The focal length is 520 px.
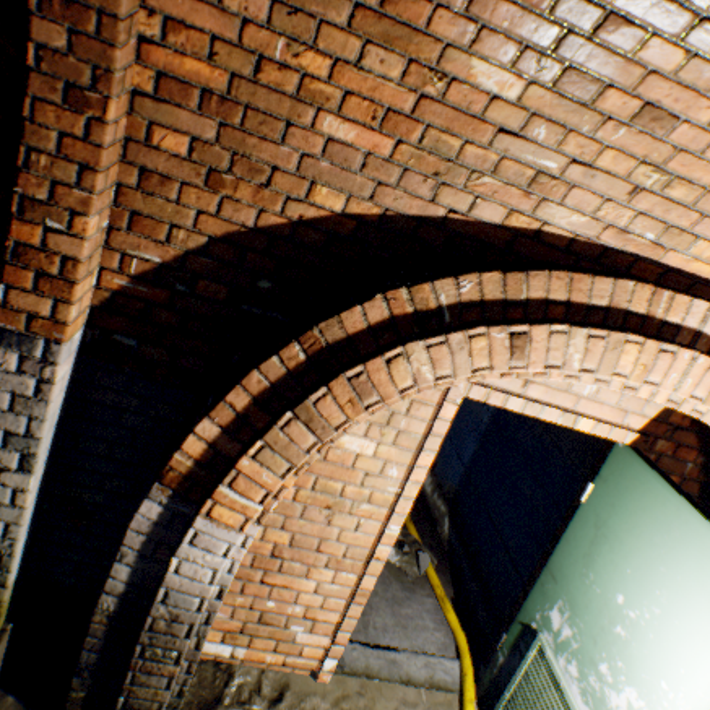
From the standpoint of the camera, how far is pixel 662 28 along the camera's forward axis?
1452 mm

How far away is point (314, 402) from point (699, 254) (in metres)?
1.73

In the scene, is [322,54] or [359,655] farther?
[359,655]

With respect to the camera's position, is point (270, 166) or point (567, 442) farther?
point (567, 442)

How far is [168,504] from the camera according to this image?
2.33 meters

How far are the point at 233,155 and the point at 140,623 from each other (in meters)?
2.18

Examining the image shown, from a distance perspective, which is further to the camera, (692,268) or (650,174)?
(692,268)

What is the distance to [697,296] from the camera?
229cm

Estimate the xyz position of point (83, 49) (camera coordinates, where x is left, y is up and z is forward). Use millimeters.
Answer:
(845, 951, 1513)

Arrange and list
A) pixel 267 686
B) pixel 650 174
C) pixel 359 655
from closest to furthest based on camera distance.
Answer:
pixel 650 174 → pixel 267 686 → pixel 359 655

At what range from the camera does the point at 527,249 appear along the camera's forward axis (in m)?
2.18

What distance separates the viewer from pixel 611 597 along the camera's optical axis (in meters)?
2.91

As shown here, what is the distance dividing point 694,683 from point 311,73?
9.60 feet

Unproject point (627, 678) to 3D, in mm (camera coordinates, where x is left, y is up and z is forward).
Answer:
(-1318, -1542, 2716)

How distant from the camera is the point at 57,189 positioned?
69.5 inches

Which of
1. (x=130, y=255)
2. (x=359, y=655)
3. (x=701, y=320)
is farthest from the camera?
(x=359, y=655)

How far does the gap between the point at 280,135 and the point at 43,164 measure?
2.70 ft

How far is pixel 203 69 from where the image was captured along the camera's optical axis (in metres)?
1.68

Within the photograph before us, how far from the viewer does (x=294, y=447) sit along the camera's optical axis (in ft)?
7.32

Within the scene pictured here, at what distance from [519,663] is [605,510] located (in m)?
1.17

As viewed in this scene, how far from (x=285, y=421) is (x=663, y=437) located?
228 centimetres

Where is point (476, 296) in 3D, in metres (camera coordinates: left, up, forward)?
(-0.50, 0.25, 2.11)

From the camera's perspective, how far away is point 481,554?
15.6 feet
